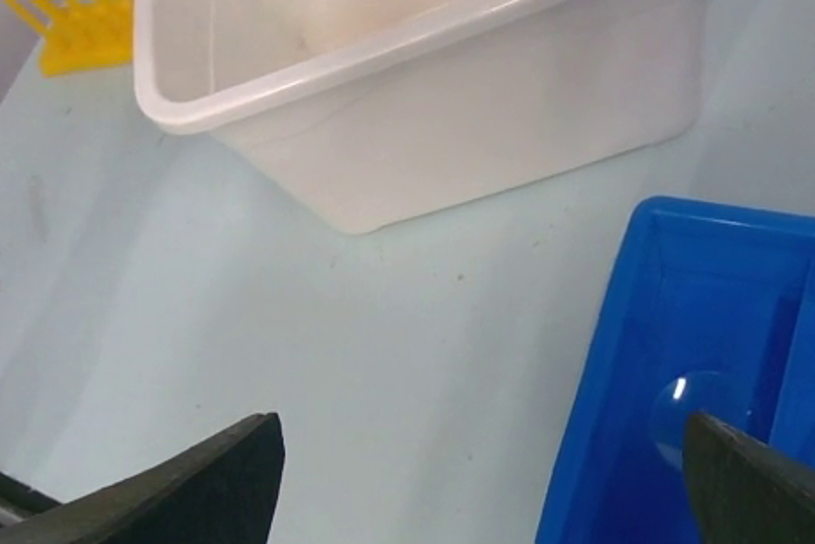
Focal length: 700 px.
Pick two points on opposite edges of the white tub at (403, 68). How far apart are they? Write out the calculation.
Actual span: about 32.1 cm
Edge pixels: (135, 75), (700, 75)
Apparent span = 700 - 135 = 565 px
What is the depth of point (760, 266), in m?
0.375
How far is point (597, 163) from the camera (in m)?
0.474
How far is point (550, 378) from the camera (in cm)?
43.6
